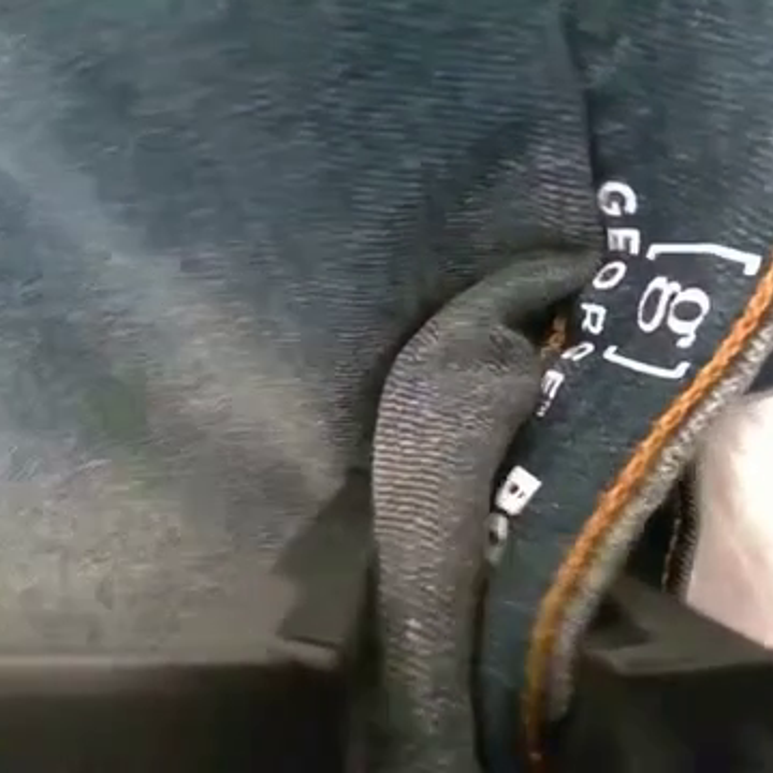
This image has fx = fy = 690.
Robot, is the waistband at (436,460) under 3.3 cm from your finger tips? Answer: Yes
